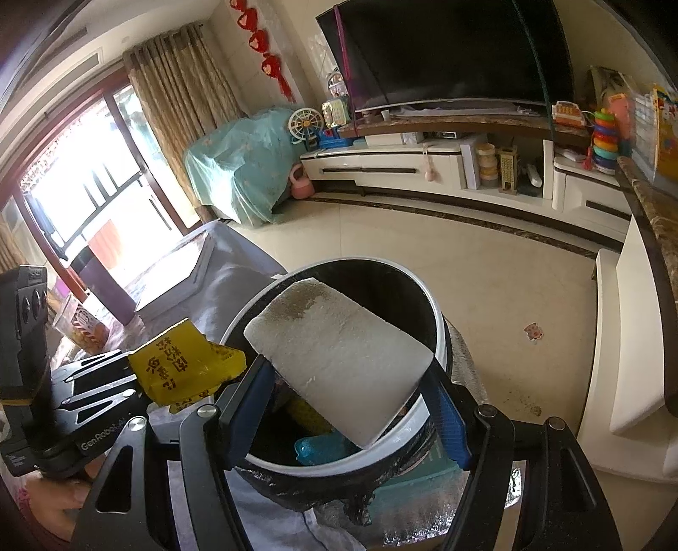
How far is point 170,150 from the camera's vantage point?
1.595 metres

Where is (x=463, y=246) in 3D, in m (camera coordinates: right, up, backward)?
(0.445, 0.161, -0.890)

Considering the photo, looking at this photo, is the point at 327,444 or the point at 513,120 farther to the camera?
the point at 513,120

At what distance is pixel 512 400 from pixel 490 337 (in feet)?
0.624

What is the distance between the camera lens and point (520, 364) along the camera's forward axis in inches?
20.75

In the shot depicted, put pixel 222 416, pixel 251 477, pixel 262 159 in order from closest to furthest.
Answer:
1. pixel 222 416
2. pixel 251 477
3. pixel 262 159

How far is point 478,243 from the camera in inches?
34.29

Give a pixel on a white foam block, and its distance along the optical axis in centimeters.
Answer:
[339,352], 9.1 centimeters

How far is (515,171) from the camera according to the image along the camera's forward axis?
0.799 meters

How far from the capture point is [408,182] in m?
1.142

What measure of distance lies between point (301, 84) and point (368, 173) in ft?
3.028

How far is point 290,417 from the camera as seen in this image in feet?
0.747

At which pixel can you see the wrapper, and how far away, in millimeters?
[182,363], 111 millimeters

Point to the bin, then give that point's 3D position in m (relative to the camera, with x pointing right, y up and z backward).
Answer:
(439, 334), at (0.057, -0.026, -0.148)

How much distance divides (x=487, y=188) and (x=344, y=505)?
1.139m

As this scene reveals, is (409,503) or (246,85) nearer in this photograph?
(409,503)

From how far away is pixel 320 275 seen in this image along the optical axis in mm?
242

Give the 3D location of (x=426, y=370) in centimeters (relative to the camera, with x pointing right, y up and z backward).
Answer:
(3.0, -2.9, -8.8)

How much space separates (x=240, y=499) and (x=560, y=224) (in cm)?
116.2

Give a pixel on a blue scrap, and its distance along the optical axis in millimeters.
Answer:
[318, 449], 158 millimeters

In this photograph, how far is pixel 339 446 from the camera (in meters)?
0.171
